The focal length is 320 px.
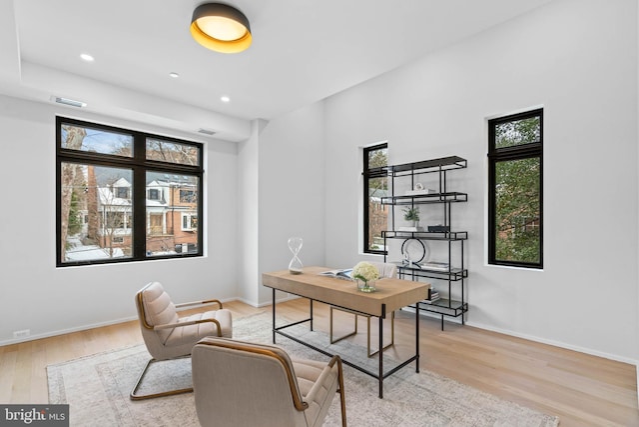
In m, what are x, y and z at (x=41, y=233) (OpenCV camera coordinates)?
(-3.14, 0.23, 3.62)

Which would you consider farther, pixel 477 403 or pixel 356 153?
pixel 356 153

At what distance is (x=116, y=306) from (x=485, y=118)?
5.19 metres

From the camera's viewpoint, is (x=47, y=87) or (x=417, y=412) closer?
(x=417, y=412)

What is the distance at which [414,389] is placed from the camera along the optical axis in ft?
8.29

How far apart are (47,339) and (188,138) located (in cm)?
302

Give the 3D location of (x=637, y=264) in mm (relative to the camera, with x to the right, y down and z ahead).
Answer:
(2833, 454, 2857)

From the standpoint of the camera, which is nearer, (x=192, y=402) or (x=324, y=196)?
(x=192, y=402)

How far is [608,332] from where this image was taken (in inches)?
120

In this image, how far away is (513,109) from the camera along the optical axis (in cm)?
365

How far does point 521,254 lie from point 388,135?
2417 mm

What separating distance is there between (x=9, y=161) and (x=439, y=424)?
15.6 feet

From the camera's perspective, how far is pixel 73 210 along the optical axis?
3.93m

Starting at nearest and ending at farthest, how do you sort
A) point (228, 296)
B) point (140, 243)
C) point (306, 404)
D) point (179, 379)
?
point (306, 404)
point (179, 379)
point (140, 243)
point (228, 296)

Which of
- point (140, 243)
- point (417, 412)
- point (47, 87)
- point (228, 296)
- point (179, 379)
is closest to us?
point (417, 412)

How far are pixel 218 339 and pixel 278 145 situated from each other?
4.11 metres

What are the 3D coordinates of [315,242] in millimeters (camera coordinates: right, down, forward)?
(-80, 517, 5730)

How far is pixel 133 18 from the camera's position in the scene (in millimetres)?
2521

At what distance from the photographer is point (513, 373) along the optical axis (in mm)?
2785

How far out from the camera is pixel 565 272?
3289mm

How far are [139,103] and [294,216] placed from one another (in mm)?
2711

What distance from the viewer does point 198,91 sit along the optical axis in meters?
3.98

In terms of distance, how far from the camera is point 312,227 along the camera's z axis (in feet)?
18.7
